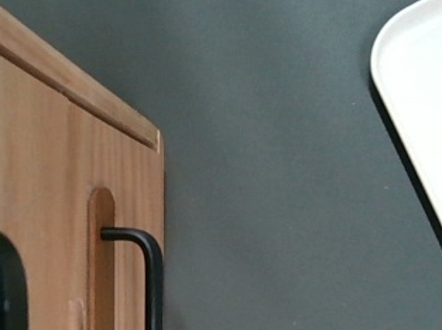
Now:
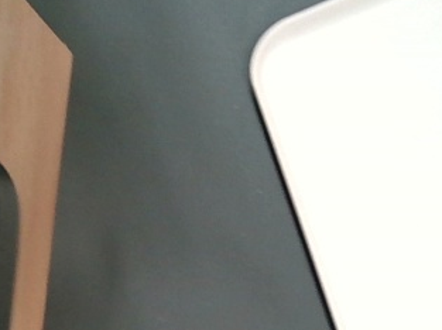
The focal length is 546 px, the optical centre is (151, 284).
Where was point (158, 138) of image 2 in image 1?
[276, 145]
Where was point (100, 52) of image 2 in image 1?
[207, 65]
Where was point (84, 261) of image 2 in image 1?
[210, 273]
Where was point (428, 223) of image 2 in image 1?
out of view
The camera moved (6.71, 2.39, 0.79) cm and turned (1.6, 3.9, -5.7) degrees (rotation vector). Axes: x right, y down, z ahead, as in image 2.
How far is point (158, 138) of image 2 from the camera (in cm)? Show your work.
Same point in image 1: (276, 145)
Lens distortion: small
Corrected for the turn = (276, 145) rotated by (-1.6, -3.9, 5.7) degrees = (249, 174)
Parallax in x = 249 - 158 = 91 px
Pixels from centre = 249 - 151 = 98 px
Depth = (focal length * move right - pixels from centre * move ahead) / parallax = (546 * 6.71 - 98 * 0.79) / 91 = (3663.66 - 77.42) / 91 = 3586.24 / 91 = 39.4 cm
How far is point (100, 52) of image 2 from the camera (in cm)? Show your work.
Same point in image 1: (207, 65)
Lens distortion: small
Corrected for the turn = (207, 65) rotated by (-1.6, -3.9, 5.7) degrees = (190, 88)
Parallax in x = 190 - 100 = 90 px
Pixels from centre = 190 - 151 = 39 px
Depth = (focal length * move right - pixels from centre * move ahead) / parallax = (546 * 6.71 - 39 * 0.79) / 90 = (3663.66 - 30.81) / 90 = 3632.85 / 90 = 40.4 cm
